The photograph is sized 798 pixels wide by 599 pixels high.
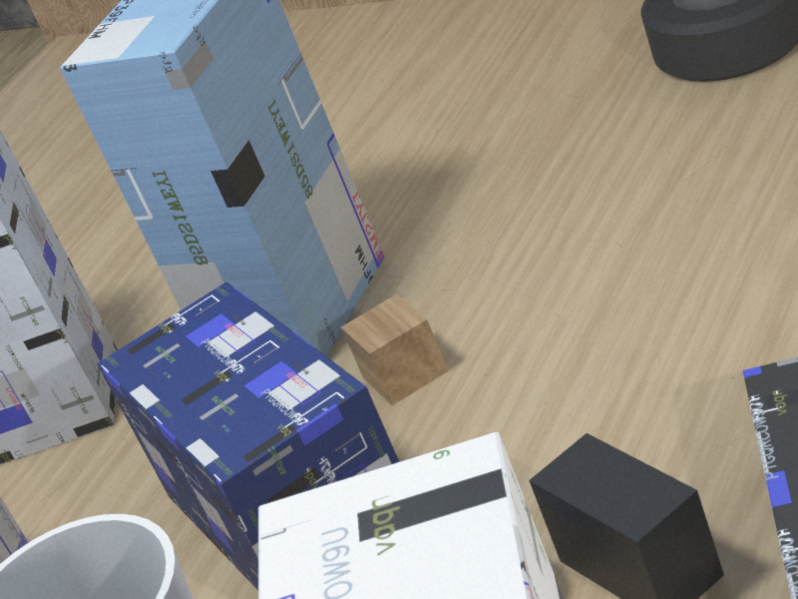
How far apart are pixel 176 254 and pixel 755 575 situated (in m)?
0.315

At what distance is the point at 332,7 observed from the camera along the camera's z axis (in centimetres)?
115.2

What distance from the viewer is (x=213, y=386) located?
68.0 centimetres

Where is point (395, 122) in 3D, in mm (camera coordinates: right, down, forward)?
(-2, -102, 988)

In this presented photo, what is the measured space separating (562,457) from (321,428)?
3.56 inches

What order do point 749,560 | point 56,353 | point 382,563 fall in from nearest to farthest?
point 382,563
point 749,560
point 56,353

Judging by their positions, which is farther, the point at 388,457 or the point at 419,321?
the point at 419,321

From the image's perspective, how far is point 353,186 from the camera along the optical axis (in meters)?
0.846

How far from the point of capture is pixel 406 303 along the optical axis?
0.774 m

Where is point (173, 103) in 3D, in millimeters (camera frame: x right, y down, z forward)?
(-97, -84, 734)

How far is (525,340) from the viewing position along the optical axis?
774mm

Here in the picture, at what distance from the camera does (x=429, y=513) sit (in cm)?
36.8

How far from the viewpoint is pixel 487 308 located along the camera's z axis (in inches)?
31.68

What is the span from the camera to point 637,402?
0.713m

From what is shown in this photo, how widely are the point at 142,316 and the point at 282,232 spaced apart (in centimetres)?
15.1

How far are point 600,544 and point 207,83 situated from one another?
26.8cm

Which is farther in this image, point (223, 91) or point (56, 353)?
point (56, 353)
